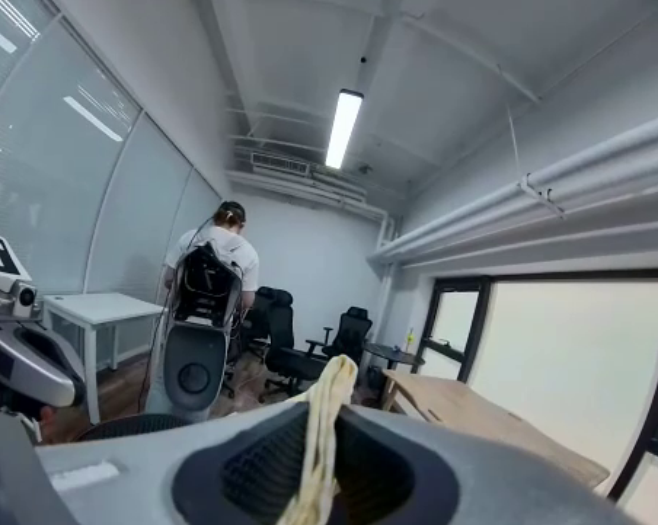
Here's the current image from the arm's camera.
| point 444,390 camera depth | 141 cm |
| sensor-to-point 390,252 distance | 332 cm |
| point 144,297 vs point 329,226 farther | point 329,226 |
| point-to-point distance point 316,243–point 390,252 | 143 cm |
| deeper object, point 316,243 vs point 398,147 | point 316,243 |
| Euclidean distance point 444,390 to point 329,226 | 335 cm |
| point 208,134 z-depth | 279 cm |
